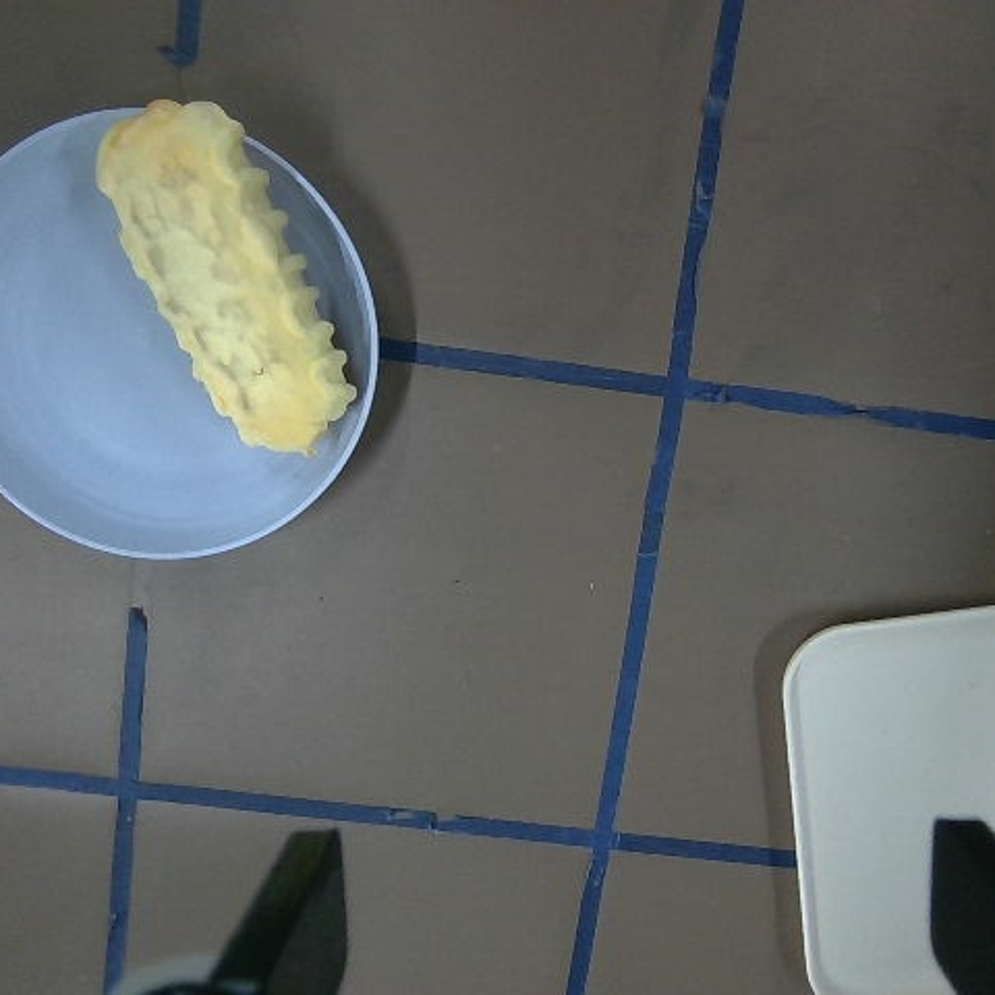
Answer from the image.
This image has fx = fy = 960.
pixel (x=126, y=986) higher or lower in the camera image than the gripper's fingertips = Lower
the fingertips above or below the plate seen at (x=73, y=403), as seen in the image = Below
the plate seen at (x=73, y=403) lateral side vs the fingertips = Left
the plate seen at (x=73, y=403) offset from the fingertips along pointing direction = 30.1 centimetres
